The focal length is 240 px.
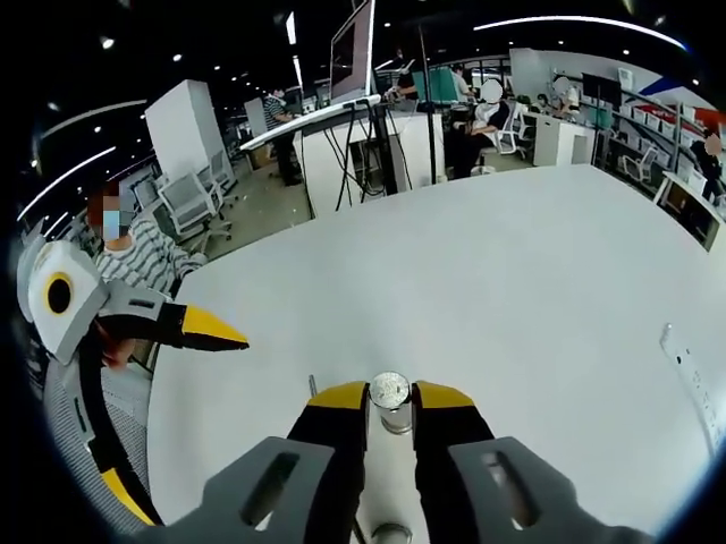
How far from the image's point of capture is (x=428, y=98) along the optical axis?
122.0 cm

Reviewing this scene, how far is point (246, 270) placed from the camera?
1.020ft

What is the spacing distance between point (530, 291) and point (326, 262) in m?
0.235

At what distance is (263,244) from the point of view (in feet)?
1.176

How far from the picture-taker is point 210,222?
2.346 metres

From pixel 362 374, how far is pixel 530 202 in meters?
0.378

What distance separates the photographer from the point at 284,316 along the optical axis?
235 millimetres

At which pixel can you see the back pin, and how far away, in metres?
(390, 387), 0.100 metres

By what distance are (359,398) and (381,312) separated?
130 mm

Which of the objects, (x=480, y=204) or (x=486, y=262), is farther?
(x=480, y=204)

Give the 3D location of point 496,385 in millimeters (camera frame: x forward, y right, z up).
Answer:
(150, 88, -80)

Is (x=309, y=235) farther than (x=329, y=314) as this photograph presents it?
Yes

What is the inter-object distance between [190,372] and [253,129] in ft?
16.110

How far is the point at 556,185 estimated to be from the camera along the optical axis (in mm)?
385

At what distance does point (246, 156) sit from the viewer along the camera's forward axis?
4.040 meters

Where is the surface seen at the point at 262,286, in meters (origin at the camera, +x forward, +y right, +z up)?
(0.278, -0.145, -0.010)

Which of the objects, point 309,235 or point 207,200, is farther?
point 207,200

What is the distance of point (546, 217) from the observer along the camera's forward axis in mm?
299
